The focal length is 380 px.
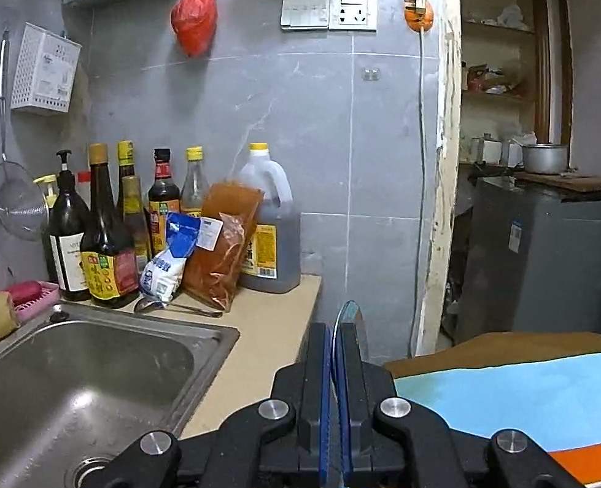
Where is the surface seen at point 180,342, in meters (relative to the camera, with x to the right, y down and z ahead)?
(-0.170, 0.138, 0.500)

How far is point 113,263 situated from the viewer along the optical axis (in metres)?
0.558

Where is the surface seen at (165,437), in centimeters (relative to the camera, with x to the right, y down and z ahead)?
(-2.8, 3.9, 6.6)

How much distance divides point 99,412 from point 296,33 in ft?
2.422

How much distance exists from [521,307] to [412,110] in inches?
31.30

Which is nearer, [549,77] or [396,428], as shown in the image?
[396,428]

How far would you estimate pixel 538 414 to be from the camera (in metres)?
0.308

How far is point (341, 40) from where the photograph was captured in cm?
60.5

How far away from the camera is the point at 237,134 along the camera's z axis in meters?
0.686

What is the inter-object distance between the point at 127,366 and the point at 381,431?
22.36 inches

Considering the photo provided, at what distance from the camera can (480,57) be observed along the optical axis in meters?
1.722

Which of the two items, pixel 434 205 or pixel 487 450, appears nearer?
pixel 487 450

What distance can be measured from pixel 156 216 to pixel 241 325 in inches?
11.33

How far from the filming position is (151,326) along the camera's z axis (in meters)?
0.537

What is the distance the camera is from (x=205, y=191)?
0.710 m

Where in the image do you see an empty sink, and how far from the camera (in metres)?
(48, 399), 0.483 metres

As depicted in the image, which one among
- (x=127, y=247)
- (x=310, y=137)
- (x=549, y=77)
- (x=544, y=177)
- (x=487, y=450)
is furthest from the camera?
(x=549, y=77)

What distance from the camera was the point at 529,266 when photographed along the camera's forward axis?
100.4 centimetres

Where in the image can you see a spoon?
[350,309]
